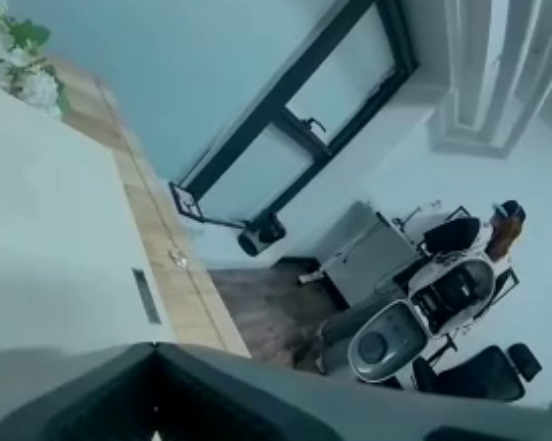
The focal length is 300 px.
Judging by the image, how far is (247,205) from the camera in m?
2.19

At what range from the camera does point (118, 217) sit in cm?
18.5

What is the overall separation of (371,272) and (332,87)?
155.0cm

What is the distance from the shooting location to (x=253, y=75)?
4.272 feet

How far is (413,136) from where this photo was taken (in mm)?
2152

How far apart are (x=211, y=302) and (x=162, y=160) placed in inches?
46.62

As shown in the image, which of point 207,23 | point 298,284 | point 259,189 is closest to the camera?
point 207,23

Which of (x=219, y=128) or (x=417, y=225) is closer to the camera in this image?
(x=219, y=128)

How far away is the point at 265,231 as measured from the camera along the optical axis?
7.077 ft

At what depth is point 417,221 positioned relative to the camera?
9.109 feet

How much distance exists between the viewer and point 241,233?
7.406 feet

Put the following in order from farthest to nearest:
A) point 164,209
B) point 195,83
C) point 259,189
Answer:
point 259,189
point 195,83
point 164,209

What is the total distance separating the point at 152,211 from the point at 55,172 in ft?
0.61

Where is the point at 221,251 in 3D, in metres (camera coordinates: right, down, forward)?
(-0.332, 0.199, 1.916)

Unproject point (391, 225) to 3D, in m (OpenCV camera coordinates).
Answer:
(0.936, 0.045, 2.618)

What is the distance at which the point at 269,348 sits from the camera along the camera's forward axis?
176.2 cm

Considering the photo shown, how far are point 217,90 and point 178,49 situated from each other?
0.28 metres

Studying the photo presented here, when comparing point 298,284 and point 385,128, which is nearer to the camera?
point 385,128

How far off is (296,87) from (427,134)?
1464 millimetres

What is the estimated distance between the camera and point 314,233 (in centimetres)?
256.0

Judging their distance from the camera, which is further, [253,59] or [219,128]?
[219,128]

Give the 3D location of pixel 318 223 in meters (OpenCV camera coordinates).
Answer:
(0.320, 0.024, 2.433)

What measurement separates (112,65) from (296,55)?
860mm
